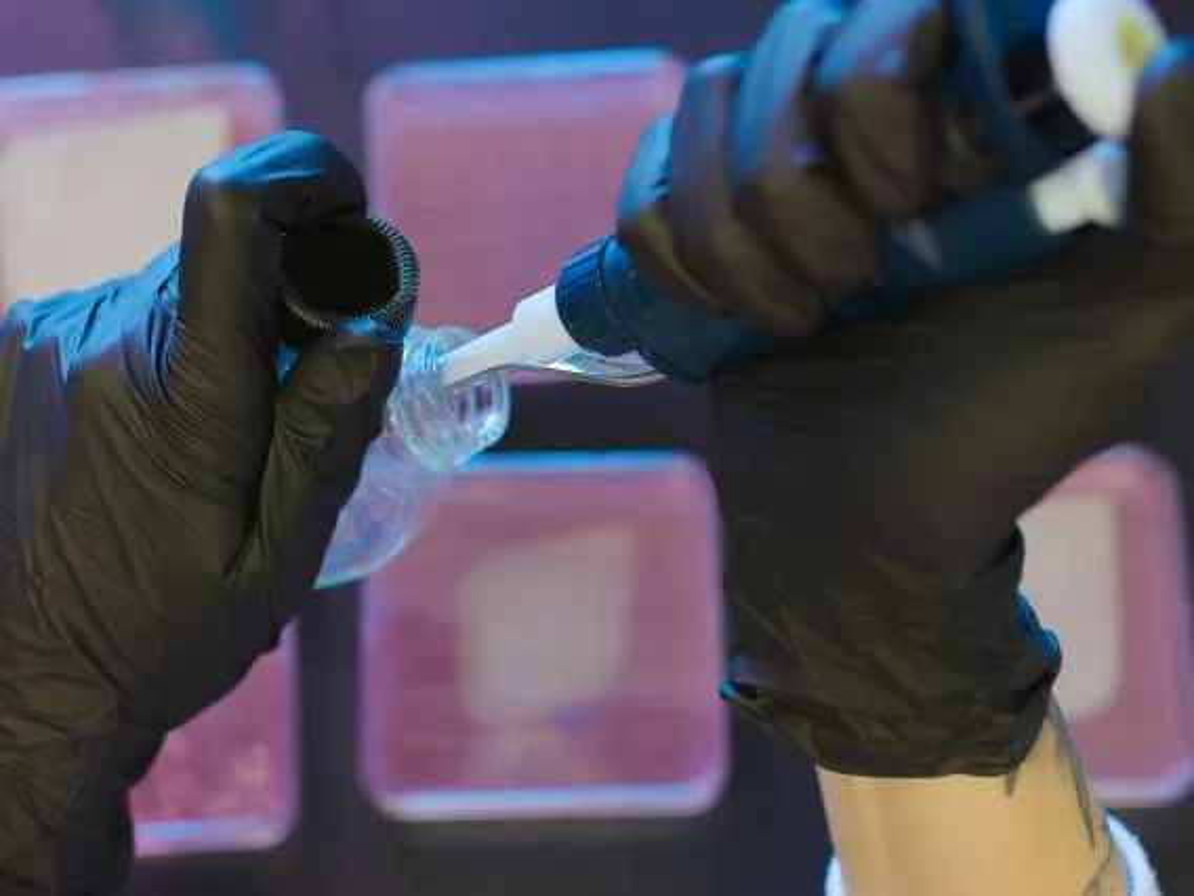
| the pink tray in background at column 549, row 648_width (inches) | 5.2 |
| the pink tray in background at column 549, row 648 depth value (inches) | 28.8 |
